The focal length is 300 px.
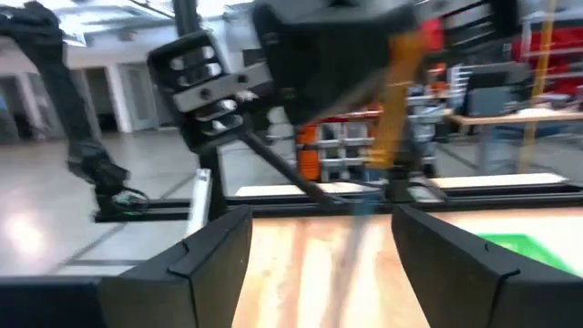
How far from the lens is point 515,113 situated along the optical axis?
6.670 feet

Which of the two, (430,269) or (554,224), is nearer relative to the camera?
(430,269)

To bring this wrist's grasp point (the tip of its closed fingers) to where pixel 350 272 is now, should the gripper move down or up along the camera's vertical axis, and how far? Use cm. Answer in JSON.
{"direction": "down", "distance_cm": 12.9}

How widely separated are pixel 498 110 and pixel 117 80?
5272 mm

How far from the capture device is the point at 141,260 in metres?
2.007

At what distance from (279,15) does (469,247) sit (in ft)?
0.372

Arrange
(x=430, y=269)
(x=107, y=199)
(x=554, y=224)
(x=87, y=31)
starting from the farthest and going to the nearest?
(x=87, y=31) > (x=107, y=199) > (x=554, y=224) > (x=430, y=269)

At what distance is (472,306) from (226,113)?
142 mm

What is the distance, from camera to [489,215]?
1.708 feet

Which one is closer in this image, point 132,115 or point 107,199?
point 107,199

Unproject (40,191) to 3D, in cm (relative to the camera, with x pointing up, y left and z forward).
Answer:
(-33.8, 319.2, 368.4)

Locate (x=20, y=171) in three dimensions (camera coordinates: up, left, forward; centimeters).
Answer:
(-10.3, 417.8, 446.9)

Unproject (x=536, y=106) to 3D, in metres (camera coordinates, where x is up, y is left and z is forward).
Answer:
(0.439, -1.814, 2.174)

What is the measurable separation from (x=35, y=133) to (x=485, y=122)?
20.303 ft

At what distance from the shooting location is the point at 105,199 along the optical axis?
0.614 metres

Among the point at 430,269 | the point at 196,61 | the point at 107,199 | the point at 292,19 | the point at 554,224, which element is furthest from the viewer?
the point at 107,199

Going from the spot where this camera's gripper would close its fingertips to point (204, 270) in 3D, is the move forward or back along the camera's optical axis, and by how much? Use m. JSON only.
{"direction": "back", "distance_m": 0.045}

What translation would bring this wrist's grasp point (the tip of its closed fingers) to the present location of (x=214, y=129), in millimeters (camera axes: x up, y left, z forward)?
(39, 56, 62)

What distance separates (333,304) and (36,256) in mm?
2710

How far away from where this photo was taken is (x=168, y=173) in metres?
3.491

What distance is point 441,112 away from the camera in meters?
2.113

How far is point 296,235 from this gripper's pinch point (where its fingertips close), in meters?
0.421

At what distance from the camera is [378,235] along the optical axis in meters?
0.491

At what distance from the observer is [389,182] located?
0.569 m

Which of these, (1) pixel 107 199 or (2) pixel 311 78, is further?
(1) pixel 107 199

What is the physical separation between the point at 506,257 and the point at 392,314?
0.305 meters

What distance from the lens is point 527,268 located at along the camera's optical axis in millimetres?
60
